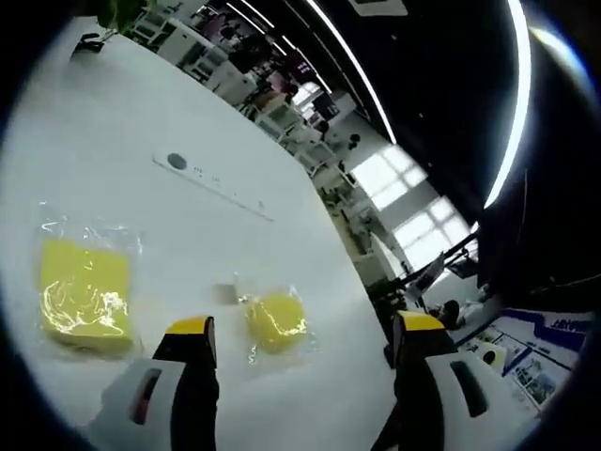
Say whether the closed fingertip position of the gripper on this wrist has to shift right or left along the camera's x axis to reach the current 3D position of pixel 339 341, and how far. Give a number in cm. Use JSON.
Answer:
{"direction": "right", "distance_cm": 7.7}

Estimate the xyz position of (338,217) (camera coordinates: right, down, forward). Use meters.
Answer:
(0.845, -0.208, 4.831)

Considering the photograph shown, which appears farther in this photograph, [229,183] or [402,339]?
[229,183]

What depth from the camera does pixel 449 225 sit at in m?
3.887

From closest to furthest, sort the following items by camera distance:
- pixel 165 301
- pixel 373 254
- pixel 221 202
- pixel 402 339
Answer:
1. pixel 402 339
2. pixel 165 301
3. pixel 221 202
4. pixel 373 254

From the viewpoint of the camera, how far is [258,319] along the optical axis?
22.2cm

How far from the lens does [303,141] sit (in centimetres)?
276.9

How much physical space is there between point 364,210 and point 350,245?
119.0cm

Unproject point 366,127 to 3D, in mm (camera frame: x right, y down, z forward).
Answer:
(1993, -3134, 5559)

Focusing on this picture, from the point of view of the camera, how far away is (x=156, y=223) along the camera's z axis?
0.639 feet

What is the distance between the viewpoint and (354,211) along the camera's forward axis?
501.7 cm

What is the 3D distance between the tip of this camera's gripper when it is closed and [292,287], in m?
0.242

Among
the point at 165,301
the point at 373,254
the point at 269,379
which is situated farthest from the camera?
the point at 373,254

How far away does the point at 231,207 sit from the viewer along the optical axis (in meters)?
0.348

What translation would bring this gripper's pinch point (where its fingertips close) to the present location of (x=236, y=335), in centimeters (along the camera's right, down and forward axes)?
(-7.8, 8.0, 7.6)

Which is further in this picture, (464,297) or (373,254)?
(464,297)

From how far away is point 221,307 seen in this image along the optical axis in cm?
21.0

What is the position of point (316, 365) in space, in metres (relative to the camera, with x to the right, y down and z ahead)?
(0.021, 0.228, 0.269)

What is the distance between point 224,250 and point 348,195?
4696mm

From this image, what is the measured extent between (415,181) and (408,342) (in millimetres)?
5494

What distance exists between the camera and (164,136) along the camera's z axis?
278 mm

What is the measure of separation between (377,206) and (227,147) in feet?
16.369

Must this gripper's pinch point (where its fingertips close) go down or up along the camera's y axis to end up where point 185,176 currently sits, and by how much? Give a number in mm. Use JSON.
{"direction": "up", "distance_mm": 133}

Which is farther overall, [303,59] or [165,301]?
[303,59]

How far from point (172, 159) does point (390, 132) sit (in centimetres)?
564.7

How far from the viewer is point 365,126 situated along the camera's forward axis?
18.301 feet

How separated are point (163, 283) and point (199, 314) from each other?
0.169ft
